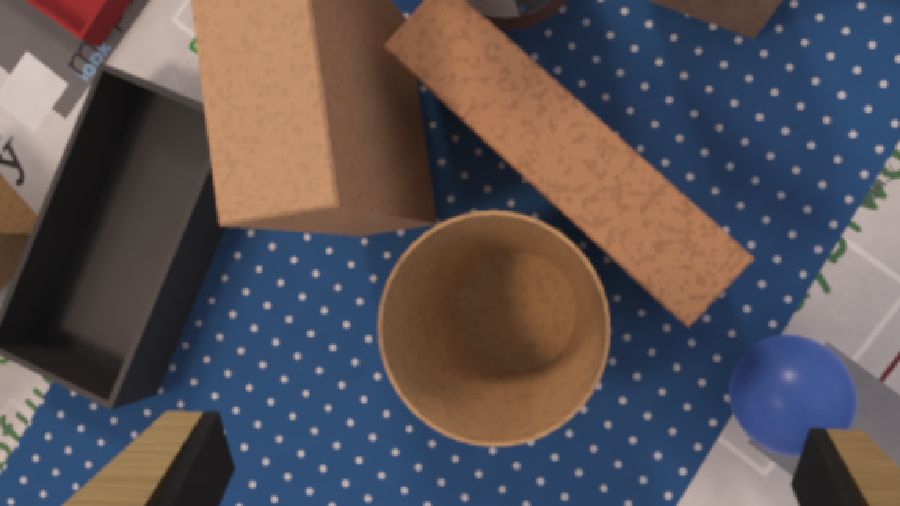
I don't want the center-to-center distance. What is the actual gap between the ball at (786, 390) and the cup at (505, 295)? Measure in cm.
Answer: approximately 5.0 cm
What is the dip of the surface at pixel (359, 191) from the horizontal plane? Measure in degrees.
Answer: approximately 90°
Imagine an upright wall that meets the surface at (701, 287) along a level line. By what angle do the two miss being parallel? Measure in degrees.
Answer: approximately 90°
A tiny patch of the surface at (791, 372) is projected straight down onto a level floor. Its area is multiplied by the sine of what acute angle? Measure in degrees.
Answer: approximately 56°
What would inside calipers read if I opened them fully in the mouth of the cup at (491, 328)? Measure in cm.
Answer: approximately 6.6 cm
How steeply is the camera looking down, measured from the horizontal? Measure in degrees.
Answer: approximately 78°
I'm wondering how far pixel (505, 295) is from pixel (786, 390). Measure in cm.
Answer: approximately 10.3 cm
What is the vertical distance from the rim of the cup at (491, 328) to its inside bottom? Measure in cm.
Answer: approximately 6.2 cm
